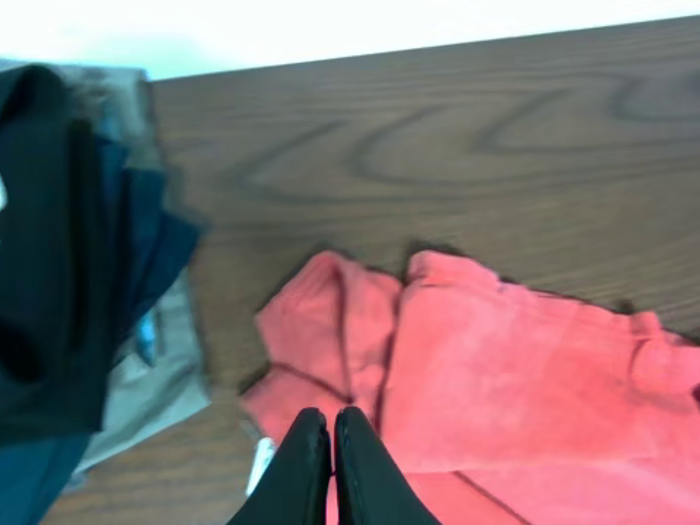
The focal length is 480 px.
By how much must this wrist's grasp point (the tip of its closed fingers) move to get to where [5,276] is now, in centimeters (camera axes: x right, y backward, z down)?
(-14.5, -10.2, -2.8)

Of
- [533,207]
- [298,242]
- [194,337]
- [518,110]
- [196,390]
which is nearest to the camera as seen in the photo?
[196,390]

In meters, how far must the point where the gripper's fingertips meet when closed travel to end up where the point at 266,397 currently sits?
0.20

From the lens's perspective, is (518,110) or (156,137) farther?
(518,110)

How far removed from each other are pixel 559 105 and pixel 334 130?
0.20m

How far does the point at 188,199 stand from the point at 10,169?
0.14 metres

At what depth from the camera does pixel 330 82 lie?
0.39 metres

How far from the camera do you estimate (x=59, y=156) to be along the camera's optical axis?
8.28 inches

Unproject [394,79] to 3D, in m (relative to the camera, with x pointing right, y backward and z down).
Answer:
(0.037, -0.400, -0.154)

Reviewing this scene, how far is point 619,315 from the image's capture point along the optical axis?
34.6cm

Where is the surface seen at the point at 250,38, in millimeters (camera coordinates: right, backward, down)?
(-78, -365, -174)

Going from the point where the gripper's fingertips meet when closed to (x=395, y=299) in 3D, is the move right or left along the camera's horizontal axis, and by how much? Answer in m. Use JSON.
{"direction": "right", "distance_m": 0.036}

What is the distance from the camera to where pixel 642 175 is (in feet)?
1.30

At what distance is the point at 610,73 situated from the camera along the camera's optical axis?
0.43 m

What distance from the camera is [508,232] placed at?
361 millimetres

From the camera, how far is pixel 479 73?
0.41 meters

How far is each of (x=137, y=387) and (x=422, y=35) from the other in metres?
0.35

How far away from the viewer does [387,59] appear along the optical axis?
1.339ft

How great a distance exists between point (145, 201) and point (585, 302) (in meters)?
0.31

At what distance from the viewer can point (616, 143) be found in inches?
15.92

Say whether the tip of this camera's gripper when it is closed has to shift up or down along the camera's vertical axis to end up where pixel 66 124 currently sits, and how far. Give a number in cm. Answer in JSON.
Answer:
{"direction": "up", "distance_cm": 9.9}

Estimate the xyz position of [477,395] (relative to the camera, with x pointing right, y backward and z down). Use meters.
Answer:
(0.083, -0.313, 0.087)

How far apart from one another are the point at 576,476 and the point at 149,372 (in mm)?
270

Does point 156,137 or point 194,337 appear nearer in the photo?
point 194,337

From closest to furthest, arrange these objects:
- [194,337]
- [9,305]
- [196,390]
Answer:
1. [9,305]
2. [196,390]
3. [194,337]

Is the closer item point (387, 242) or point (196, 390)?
point (196, 390)

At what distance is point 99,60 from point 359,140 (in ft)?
0.68
